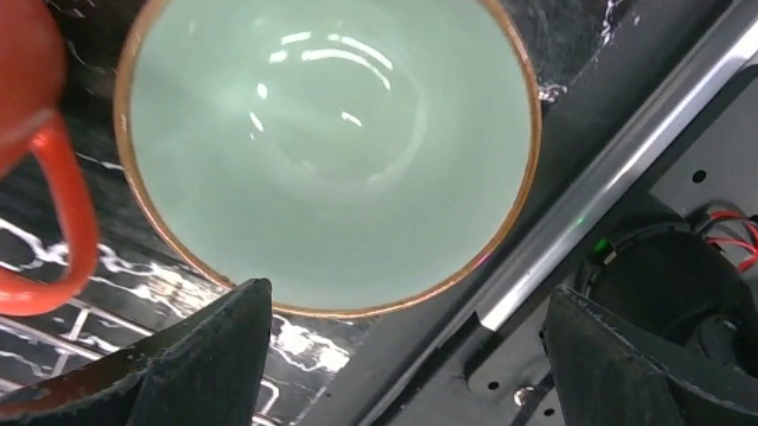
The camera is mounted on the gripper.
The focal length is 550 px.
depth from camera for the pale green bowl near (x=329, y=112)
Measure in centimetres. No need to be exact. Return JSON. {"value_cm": 20}
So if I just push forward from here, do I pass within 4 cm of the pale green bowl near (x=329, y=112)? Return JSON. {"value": true}
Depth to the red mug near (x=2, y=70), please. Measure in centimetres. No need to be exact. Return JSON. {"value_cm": 15}
